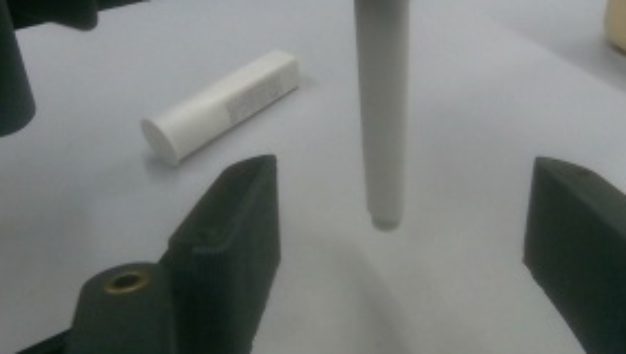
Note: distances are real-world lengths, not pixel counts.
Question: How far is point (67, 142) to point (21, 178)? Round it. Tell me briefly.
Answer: Straight line: 1 inch.

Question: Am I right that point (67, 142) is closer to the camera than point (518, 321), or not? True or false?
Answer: False

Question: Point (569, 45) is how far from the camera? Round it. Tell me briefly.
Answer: The depth is 11 inches.

